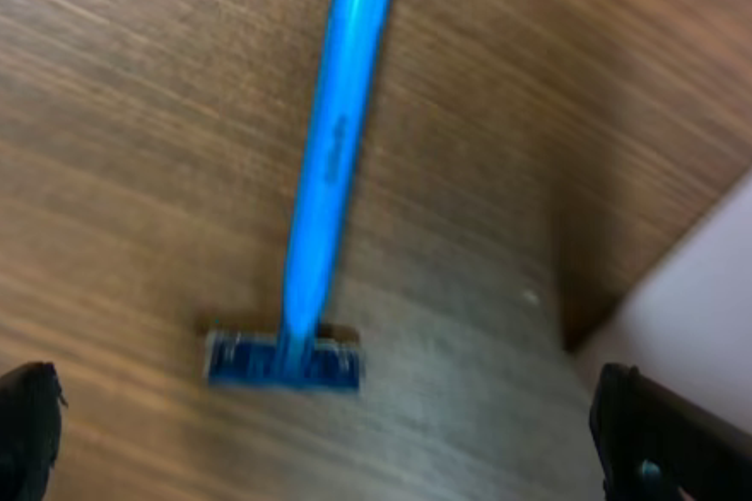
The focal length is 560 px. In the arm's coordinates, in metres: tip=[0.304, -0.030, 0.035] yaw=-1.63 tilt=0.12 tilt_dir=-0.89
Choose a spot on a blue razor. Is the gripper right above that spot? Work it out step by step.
Blue razor: pixel (327, 178)
Where the gripper would land: (311, 285)
Error right in the picture ≈ 0.003 m
Error up in the picture ≈ 0.026 m
Picture right, in the arm's axes = (cos(yaw), sin(yaw)) = (cos(-1.63), sin(-1.63)) = (-0.059, -0.998)
Picture up, in the arm's axes = (-sin(yaw), cos(yaw)) = (0.998, -0.059)
Move = error right · picture right + error up · picture up = 0.003 · (-0.059, -0.998) + 0.026 · (0.998, -0.059) = (0.026, -0.005) m
Target = tip + move = (0.304, -0.030) + (0.026, -0.005) = (0.330, -0.035) m
Length of the move = √(0.026² + (-0.005)²) = 0.026 m
Lined up (within 0.02 m)? 0.026 ≥ 0.02, so no
